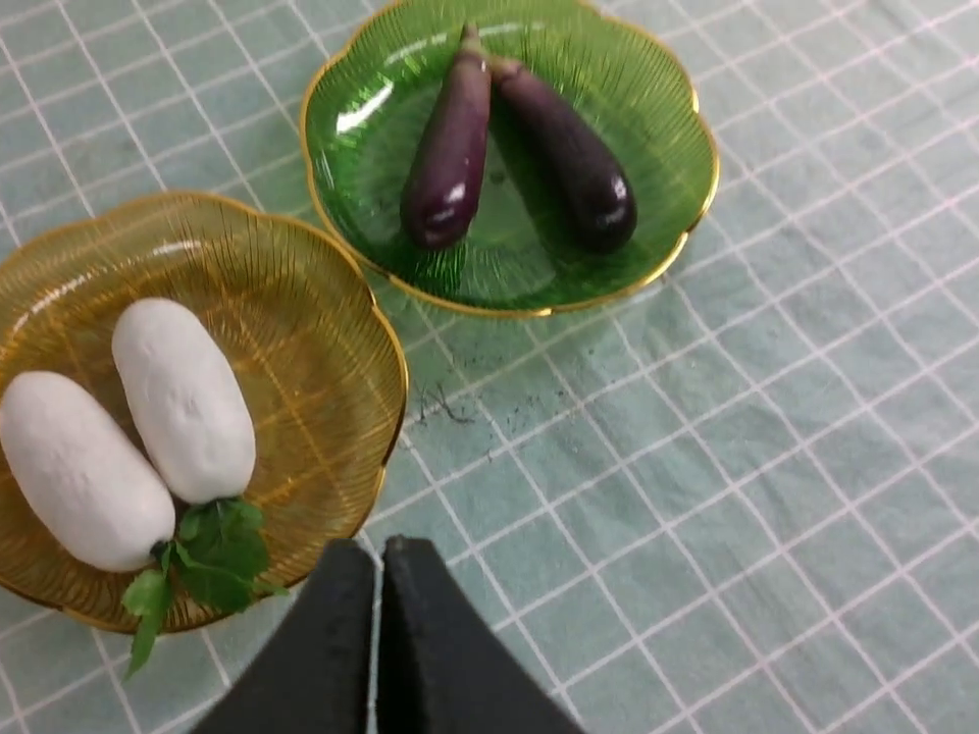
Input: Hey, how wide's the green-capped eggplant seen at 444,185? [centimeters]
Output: roughly 3.9 centimeters
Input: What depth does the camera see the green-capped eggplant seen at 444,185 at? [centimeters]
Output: About 53.0 centimeters.
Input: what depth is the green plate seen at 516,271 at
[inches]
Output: Around 22.0 inches.
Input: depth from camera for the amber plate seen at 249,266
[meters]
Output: 0.548 meters or so.
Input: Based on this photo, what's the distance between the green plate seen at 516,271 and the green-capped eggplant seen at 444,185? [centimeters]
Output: It comes to 7.2 centimeters.
